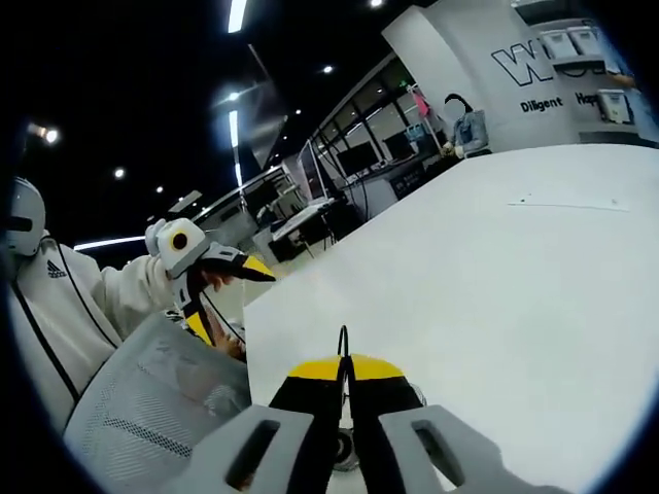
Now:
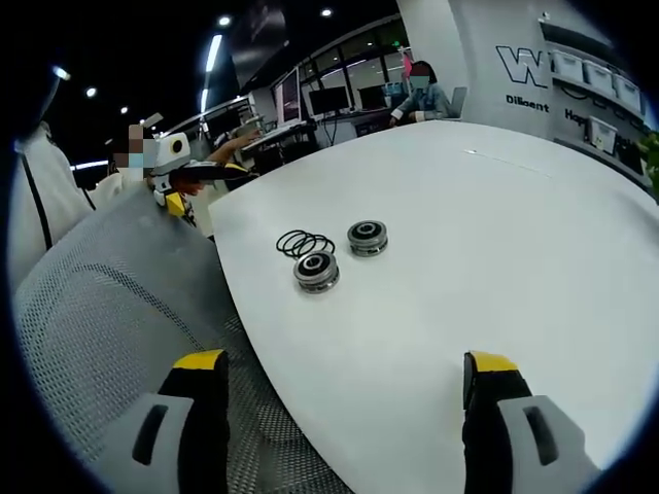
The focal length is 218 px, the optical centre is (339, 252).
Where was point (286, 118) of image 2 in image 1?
[314, 196]
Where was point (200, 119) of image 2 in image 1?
[239, 193]
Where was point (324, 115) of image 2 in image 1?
[358, 175]
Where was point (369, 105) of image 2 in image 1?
[398, 155]
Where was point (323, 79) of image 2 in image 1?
[348, 137]
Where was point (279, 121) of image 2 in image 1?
[309, 199]
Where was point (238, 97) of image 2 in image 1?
[271, 167]
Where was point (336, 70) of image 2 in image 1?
[357, 125]
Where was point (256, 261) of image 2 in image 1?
hidden
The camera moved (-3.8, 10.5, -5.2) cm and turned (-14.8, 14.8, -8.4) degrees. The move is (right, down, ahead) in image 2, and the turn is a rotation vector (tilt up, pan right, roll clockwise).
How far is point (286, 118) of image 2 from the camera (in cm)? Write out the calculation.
Match in image 1: (314, 196)
Lens distortion: too large to triangulate
Depth ≈ 80.5 cm
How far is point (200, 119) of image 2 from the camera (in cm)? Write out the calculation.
Match in image 1: (239, 193)
Lens distortion: too large to triangulate
Depth ≈ 356.5 cm
